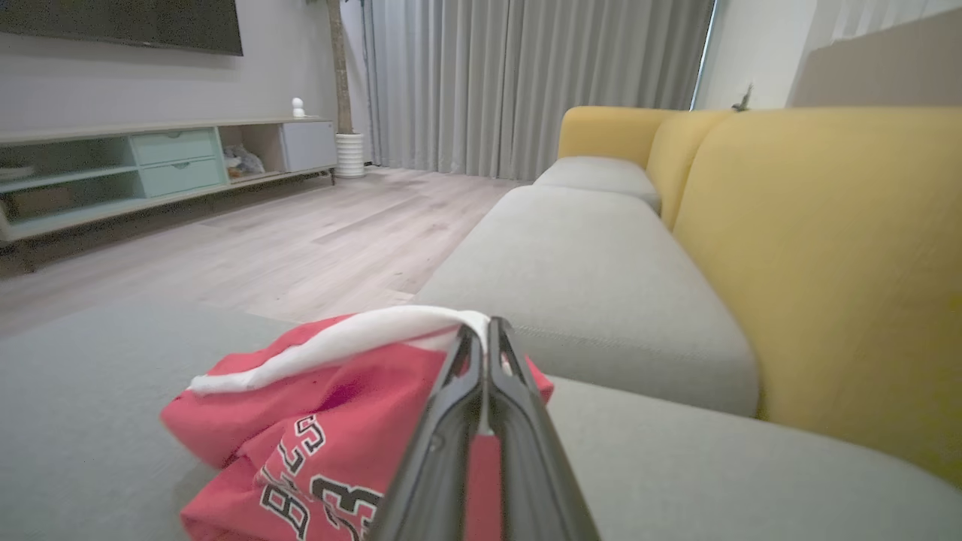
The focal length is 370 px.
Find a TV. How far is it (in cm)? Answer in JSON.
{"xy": [192, 25], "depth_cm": 193.7}
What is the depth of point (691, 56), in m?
2.839
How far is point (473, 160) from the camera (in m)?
3.645
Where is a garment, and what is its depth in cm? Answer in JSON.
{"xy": [305, 433], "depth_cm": 13.3}
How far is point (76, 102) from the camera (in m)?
1.600
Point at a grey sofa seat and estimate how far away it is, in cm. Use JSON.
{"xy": [569, 264], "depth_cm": 70.6}
